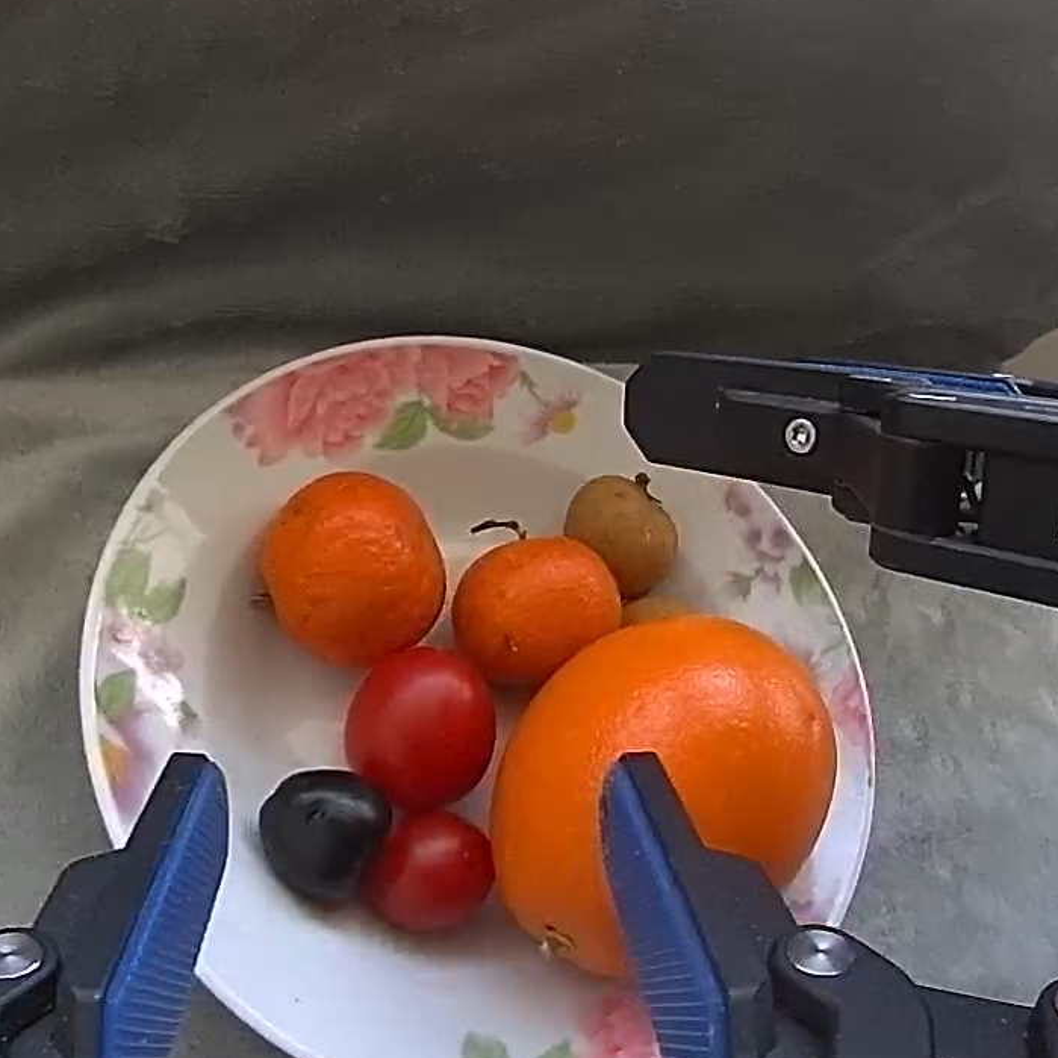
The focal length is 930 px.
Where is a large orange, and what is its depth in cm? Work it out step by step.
Location: (353, 571)
Edges: (310, 483), (391, 650)
Apparent size = sqrt((391 - 310)**2 + (650 - 483)**2) = 186 px
Actual size ~ 3.8 cm
Distance from the camera = focal length * actual size / apparent size = 930 * 3.8 / 186 = 19.0 cm
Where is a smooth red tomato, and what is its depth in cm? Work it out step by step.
Location: (420, 728)
Edges: (383, 790), (465, 659)
Apparent size = sqrt((465 - 383)**2 + (790 - 659)**2) = 155 px
Actual size ~ 3.0 cm
Distance from the camera = focal length * actual size / apparent size = 930 * 3.0 / 155 = 18.0 cm
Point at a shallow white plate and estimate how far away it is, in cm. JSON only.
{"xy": [479, 1028], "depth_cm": 15.7}
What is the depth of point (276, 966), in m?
0.15
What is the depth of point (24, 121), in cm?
19.4
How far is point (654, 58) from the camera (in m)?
0.21
